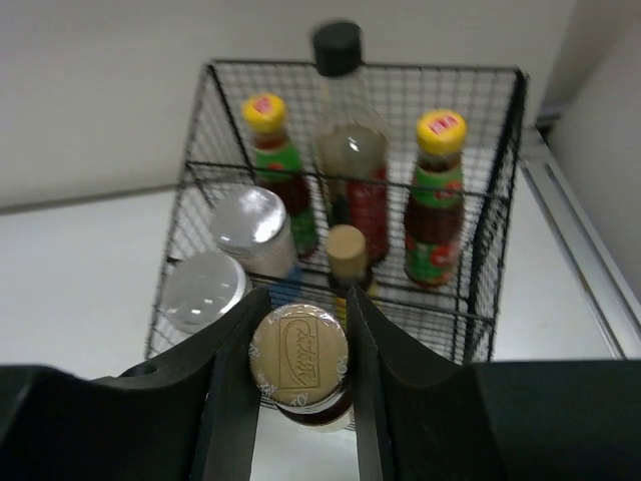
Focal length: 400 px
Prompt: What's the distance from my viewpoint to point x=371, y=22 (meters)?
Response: 0.447 meters.

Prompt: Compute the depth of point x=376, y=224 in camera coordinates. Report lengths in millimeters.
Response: 351 millimeters.

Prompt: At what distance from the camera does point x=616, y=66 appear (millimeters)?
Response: 469 millimeters.

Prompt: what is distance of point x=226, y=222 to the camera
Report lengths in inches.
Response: 11.4 inches.

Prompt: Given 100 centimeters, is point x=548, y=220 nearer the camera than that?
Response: Yes.

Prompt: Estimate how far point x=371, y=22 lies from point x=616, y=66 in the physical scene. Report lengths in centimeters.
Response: 30.1 centimeters.

